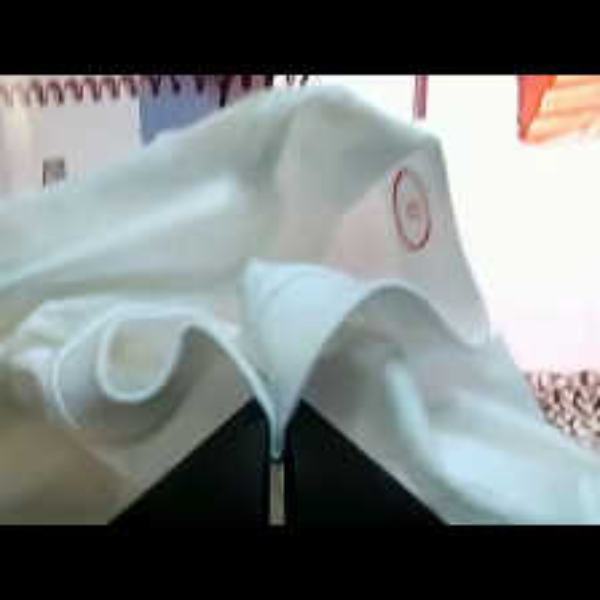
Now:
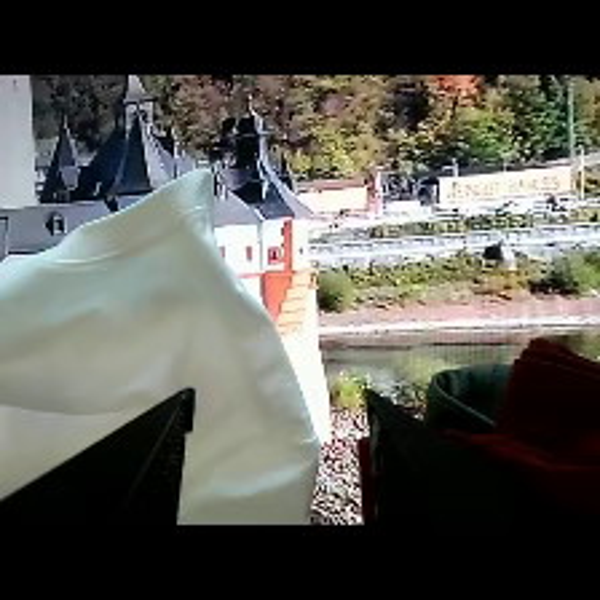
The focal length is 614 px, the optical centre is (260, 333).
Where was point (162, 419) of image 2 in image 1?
on the gripper
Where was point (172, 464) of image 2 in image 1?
on the gripper
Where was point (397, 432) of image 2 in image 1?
on the gripper
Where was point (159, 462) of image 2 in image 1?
on the gripper
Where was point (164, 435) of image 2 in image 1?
on the gripper
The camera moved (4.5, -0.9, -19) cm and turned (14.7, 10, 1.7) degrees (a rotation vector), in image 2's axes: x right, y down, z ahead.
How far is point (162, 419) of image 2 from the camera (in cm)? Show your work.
In image 1: it moves with the camera, so can't triangulate
Depth ≈ 14.4 cm
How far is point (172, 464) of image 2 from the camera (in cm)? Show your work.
In image 1: it moves with the camera, so can't triangulate
Depth ≈ 14.6 cm
